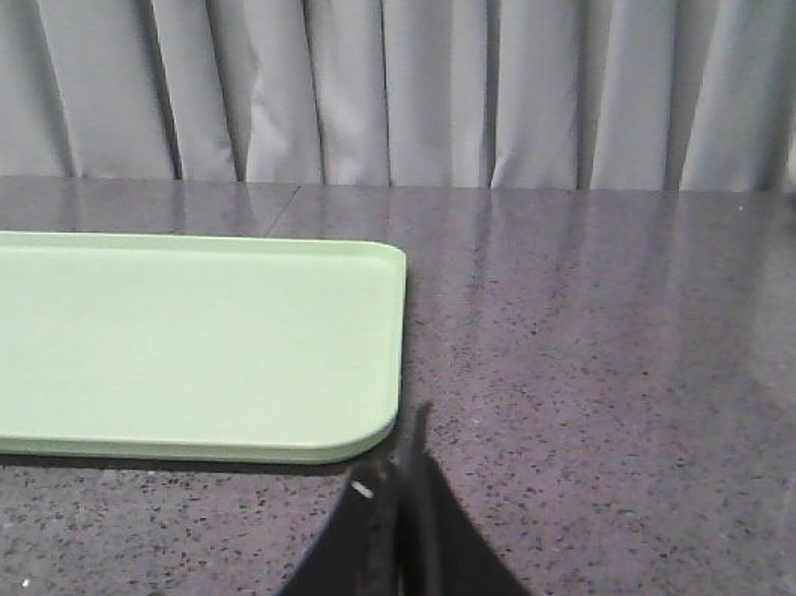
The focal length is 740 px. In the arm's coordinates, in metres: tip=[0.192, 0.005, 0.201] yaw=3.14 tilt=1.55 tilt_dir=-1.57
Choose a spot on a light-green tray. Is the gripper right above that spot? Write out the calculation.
Light-green tray: pixel (132, 343)
Spot straight below the gripper: below the image
Gap right in the image ≈ -0.136 m
Gap up in the image ≈ 0.258 m
Image right, in the arm's axes = (cos(yaw), sin(yaw)) = (cos(3.14), sin(3.14)) = (-1.000, 0.002)
Image up, in the arm's axes = (-sin(yaw), cos(yaw)) = (-0.002, -1.000)
Move = gap right × image right + gap up × image up = -0.136 × (-1.000, 0.002) + 0.258 × (-0.002, -1.000) = (0.135, -0.258) m
Goal = tip + move = (0.192, 0.005) + (0.135, -0.258) = (0.327, -0.253) m
Distance to move = √(0.135² + (-0.258)²) = 0.291 m
Lined up (within 0.02 m)? 0.291 ≥ 0.02, so no
